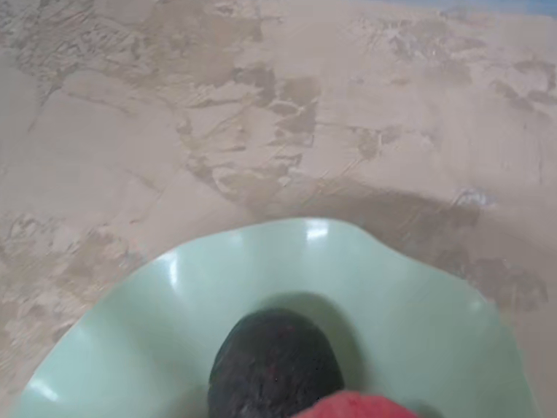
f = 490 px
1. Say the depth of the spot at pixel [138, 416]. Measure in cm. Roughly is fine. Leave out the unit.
24
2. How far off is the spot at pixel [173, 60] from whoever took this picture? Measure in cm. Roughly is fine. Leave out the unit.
40
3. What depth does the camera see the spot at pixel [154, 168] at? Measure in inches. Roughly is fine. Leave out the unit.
14
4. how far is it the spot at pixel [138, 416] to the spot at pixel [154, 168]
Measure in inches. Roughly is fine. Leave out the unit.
6
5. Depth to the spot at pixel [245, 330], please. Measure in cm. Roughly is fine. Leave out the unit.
21
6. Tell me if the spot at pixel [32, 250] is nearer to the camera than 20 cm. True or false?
False
